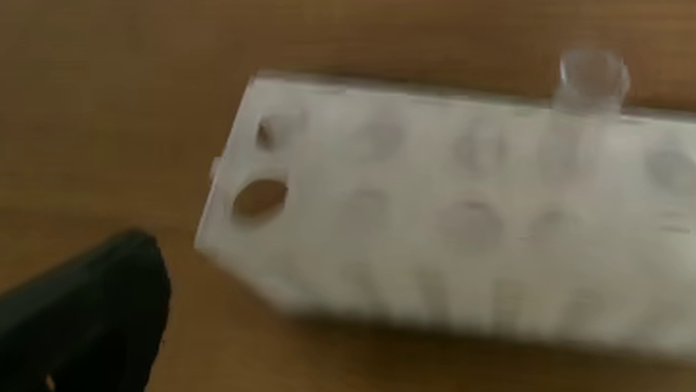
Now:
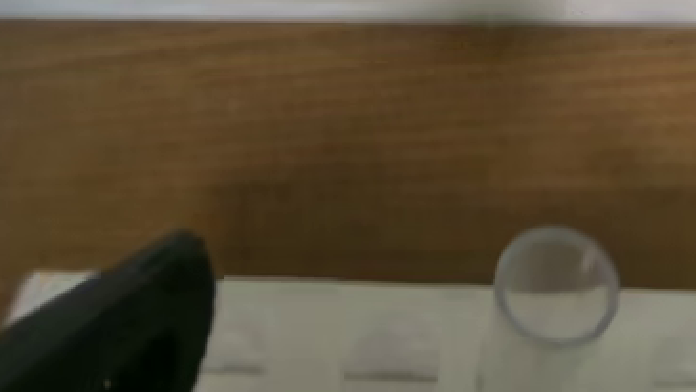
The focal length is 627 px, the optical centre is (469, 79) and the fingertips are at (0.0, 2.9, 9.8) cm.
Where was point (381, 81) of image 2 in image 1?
[454, 1]
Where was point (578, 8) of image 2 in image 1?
out of view
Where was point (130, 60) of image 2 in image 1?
out of view
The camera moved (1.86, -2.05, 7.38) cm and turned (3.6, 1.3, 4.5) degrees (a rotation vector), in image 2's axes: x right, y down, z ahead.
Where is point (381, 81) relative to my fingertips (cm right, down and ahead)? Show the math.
In image 1: (454, 1)
Lens distortion: small
With the camera's turn undone = (454, 1) rotated by (-3.6, -1.3, -4.5) degrees = (435, 43)
Shift in x = 435 − 381 = 54 px
Pixels from centre = 435 − 469 = -34 px
Depth = (focal length × move right − pixels from centre × move ahead) / shift = (627 × 1.86 − (-34) × 7.38) / 54 = (1166.22 − (-250.92)) / 54 = 1417.14 / 54 = 26.2 cm
Right of the camera = (x − centre x) × depth / focal length = (381 − 469) × 26.2 / 627 = -3.7 cm
Down from the camera = (y − centre y) × depth / focal length = (81 − 79) × 26.2 / 627 = 0.1 cm
Offset = (right, down, depth) − fingertips = (-3.7, 0.1, 26.2) − (0.0, 2.9, 9.8) = (-3.7, -2.8, 16.4) cm
Between the fingers? no
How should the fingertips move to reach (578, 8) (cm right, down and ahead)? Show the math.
In image 1: out of view, so can't triangulate
Depth by eye ≈ 27.1 cm
Right of the camera = (x − centre x) × depth / focal length = (578 − 469) × 27.1 / 627 = 4.7 cm
Down from the camera = (y − centre y) × depth / focal length = (8 − 79) × 27.1 / 627 = -3.1 cm
Offset = (right, down, depth) − fingertips = (4.7, -3.1, 27.1) − (0.0, 2.9, 9.8) = (4.7, -6.0, 17.3) cm
Between the fingers? no
